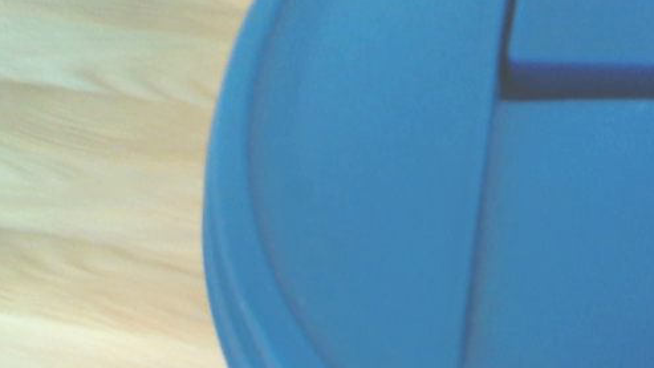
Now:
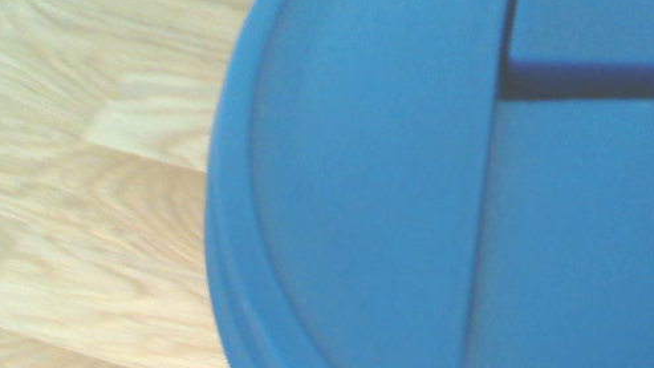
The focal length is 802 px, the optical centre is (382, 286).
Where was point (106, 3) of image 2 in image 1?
out of view
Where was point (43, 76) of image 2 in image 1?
out of view
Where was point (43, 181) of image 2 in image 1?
out of view
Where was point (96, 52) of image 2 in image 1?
out of view
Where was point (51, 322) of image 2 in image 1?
out of view
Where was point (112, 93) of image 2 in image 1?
out of view
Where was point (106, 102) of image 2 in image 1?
out of view
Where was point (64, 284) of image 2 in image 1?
out of view
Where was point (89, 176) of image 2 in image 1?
out of view
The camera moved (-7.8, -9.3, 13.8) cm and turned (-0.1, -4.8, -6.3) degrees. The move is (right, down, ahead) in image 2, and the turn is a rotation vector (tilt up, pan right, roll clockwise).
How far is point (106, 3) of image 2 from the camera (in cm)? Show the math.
In image 1: out of view, so can't triangulate
Estimated depth ≈ 43.2 cm
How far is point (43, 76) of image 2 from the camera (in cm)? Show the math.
In image 1: out of view, so can't triangulate
Estimated depth ≈ 41.2 cm
